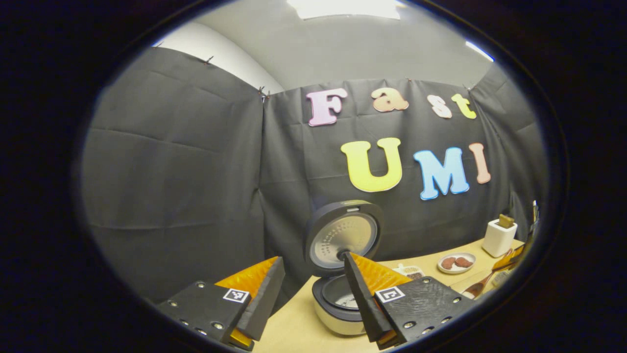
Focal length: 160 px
Q1. Estimate how far the spot at (x=258, y=71) lies from the spot at (x=255, y=108) in the physical scene. Use centimetres. Tell me briefly.
A1. 170.4cm

Q2. Estimate how far the spot at (x=411, y=109) lies from the spot at (x=442, y=226) in the physical scene. Use centimetres. Tell me briefly.
A2. 89.1cm

Q3. Estimate how far the spot at (x=352, y=219) lies from the spot at (x=253, y=254) in the physical scene. Use centimetres. Tell me briefly.
A3. 73.3cm

